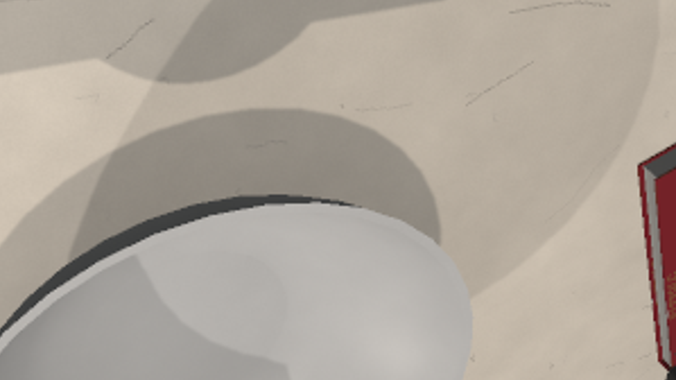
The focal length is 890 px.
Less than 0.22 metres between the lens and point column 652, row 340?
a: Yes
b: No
b

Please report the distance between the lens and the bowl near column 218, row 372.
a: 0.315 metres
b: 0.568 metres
a

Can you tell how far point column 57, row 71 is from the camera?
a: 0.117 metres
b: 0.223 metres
b

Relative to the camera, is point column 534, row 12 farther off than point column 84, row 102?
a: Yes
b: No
a

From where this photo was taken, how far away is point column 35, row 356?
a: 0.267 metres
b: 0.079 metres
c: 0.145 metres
a

